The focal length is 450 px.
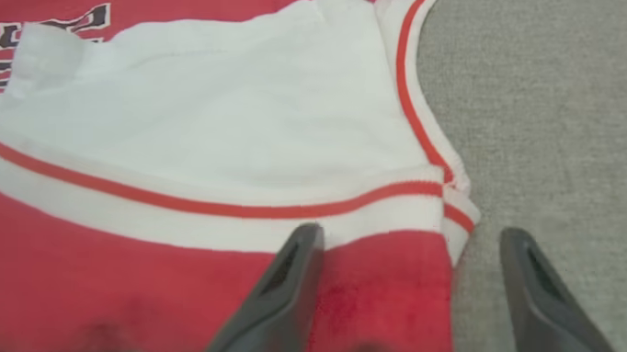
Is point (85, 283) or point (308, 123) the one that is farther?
point (308, 123)

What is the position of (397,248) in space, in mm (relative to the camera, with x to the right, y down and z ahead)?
(19, 16, 101)

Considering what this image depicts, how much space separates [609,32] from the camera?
0.526 feet

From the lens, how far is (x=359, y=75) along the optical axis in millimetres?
162

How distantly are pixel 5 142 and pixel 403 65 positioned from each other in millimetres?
130

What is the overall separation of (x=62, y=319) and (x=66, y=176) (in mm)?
45

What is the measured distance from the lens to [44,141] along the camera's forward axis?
16.2 cm

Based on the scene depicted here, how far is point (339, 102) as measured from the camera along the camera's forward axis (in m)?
0.153

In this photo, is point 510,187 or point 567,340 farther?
point 510,187

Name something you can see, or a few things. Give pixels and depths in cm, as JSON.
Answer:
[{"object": "garment", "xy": [152, 127], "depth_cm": 15.9}]

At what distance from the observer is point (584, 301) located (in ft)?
0.306

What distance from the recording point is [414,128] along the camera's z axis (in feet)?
0.460

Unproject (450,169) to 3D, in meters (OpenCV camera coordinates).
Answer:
(0.038, -0.002, 0.123)

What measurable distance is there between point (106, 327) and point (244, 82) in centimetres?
9.1

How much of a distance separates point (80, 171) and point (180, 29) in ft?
0.267

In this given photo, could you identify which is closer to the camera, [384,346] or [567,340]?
[567,340]

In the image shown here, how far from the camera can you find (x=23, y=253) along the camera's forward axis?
0.452 ft

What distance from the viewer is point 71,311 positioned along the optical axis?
123 mm
